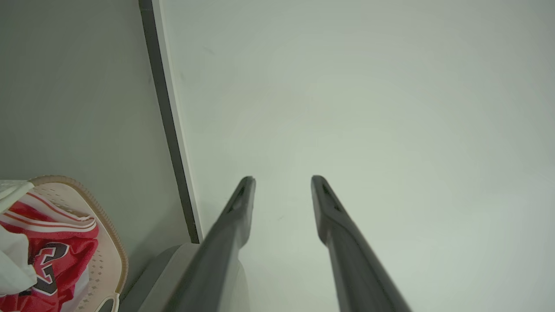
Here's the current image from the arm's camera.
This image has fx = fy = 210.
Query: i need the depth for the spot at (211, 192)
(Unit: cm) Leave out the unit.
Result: 88.8
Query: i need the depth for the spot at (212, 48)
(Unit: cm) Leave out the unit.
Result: 63.4
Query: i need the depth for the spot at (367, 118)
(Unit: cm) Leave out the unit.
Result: 68.4
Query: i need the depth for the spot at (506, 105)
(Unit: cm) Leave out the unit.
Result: 61.4
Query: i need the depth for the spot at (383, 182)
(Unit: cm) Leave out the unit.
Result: 78.3
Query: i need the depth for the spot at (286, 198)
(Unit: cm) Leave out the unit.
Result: 86.2
